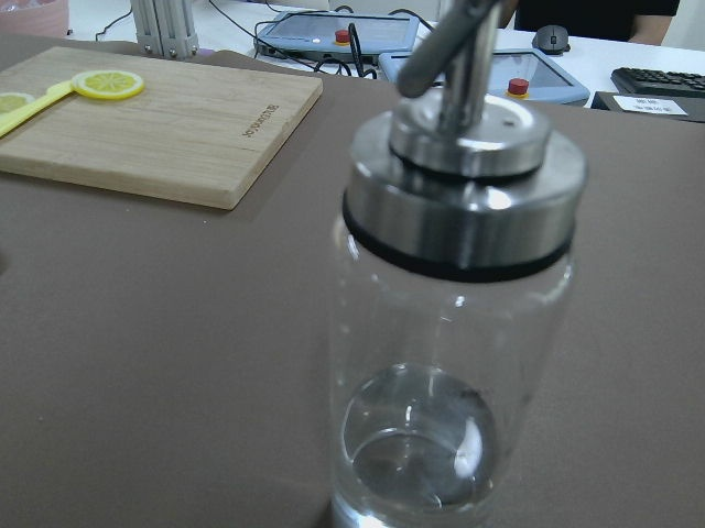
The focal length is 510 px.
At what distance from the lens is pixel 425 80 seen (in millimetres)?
98

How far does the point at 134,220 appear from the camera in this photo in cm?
36.3

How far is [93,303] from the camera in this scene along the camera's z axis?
29.8 cm

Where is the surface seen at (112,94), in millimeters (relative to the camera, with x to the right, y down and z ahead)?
(-225, -158, 476)

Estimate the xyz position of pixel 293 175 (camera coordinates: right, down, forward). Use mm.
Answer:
(-49, -72, 418)

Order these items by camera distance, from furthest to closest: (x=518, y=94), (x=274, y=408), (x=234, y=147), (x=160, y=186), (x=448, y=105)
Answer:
(x=518, y=94) > (x=234, y=147) > (x=160, y=186) > (x=274, y=408) > (x=448, y=105)

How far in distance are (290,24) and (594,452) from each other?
990 mm

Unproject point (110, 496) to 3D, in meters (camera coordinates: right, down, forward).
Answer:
(-0.102, 0.098, 0.212)

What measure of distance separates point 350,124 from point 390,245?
414mm

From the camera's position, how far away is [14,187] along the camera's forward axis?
0.390 metres

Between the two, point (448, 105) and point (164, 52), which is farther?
point (164, 52)

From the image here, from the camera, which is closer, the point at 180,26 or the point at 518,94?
the point at 180,26

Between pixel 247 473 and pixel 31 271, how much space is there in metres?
0.202

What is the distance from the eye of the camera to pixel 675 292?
0.323 m

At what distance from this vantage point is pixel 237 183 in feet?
1.233

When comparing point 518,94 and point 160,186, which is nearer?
point 160,186

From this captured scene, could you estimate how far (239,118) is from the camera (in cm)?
46.1

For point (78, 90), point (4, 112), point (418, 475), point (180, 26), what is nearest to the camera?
point (418, 475)

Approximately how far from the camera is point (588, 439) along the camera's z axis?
0.241 meters

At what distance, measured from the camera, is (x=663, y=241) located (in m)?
0.365

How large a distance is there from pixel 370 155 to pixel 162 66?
533 mm

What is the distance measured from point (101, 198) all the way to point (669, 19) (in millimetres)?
1406

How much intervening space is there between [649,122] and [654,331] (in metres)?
0.318
